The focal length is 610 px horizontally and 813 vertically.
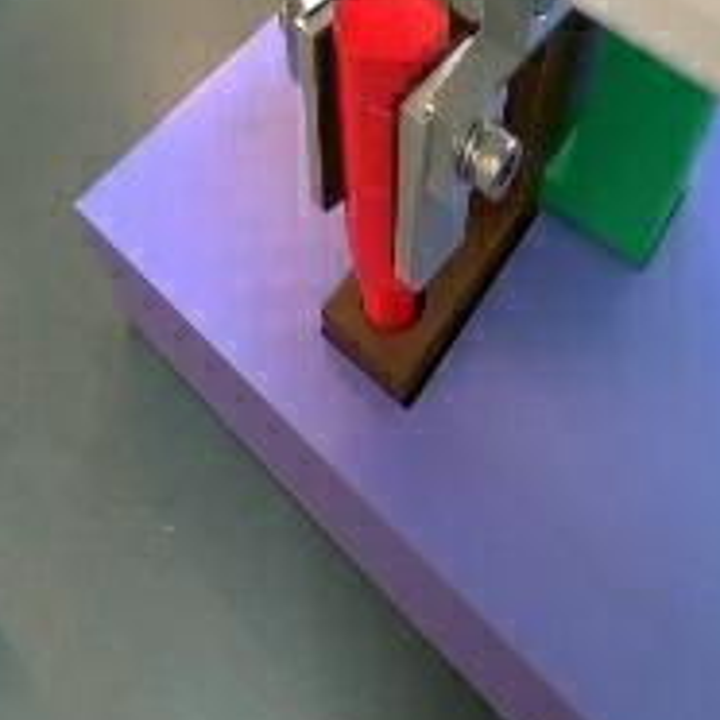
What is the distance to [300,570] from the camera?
0.21 meters

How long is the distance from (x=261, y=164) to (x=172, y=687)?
0.443 ft

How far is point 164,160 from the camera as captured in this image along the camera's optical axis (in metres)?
0.22

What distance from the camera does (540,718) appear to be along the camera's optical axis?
158mm

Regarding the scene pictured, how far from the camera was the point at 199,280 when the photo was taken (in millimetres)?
193

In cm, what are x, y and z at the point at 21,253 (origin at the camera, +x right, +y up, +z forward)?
(-15.6, 3.7, 27.3)

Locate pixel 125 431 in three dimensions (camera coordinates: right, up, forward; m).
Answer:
(-0.091, -0.021, 0.233)

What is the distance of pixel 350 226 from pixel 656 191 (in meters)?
0.09

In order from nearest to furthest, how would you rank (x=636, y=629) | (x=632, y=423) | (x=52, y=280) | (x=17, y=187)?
(x=636, y=629) < (x=632, y=423) < (x=52, y=280) < (x=17, y=187)

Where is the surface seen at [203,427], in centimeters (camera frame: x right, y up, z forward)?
(-6.0, -2.0, 23.2)

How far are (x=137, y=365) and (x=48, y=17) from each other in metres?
0.21

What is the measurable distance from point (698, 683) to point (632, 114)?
0.353 ft

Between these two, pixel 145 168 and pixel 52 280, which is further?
pixel 52 280

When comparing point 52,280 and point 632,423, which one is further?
point 52,280

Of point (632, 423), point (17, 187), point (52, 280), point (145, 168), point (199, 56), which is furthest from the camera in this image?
point (199, 56)

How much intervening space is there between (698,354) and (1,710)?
23.0 cm

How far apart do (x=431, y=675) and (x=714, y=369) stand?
0.357ft

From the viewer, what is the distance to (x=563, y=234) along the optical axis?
0.20 metres

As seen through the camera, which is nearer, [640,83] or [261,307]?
[640,83]

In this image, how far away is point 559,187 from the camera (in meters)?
0.19

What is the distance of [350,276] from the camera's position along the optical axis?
18.0 centimetres

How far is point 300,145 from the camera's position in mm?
217

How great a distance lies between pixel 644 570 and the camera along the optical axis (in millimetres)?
150
